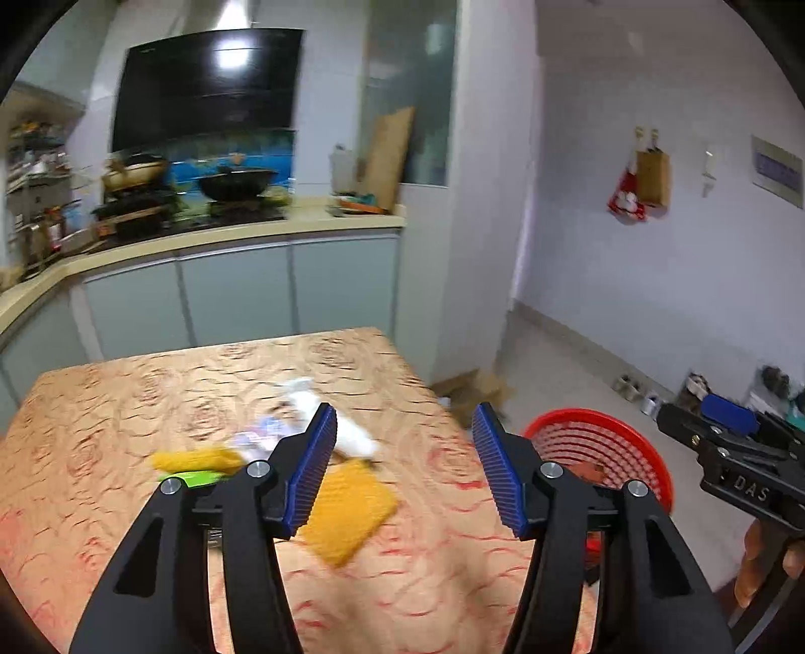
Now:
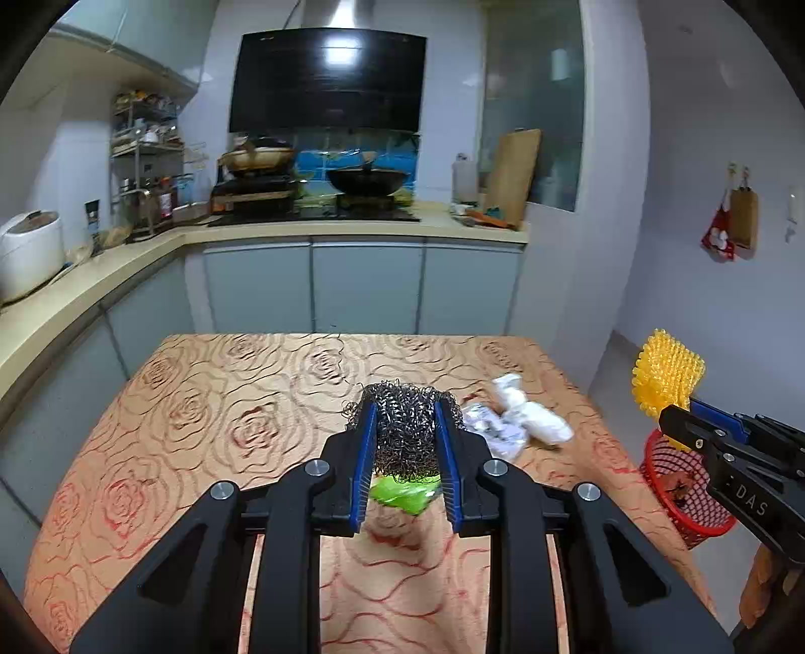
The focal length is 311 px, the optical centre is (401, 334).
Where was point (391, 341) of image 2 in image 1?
[215, 352]
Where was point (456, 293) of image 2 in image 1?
[331, 288]
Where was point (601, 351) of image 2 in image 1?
[500, 329]
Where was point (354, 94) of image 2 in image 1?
[229, 96]
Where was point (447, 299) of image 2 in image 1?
[322, 296]
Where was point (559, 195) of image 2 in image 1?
[432, 172]
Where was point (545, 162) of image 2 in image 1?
[418, 140]
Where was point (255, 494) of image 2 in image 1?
on the gripper
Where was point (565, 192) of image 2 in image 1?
[436, 168]
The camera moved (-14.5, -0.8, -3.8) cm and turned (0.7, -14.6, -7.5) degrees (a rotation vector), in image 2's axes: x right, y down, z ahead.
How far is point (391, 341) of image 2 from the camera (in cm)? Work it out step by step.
Same point in image 1: (215, 352)
Lens distortion: too large to triangulate
Depth by eye ≈ 48.1 cm
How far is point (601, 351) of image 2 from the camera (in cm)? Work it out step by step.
Same point in image 1: (500, 329)
Lens distortion: too large to triangulate
Depth by eye ≈ 104.4 cm
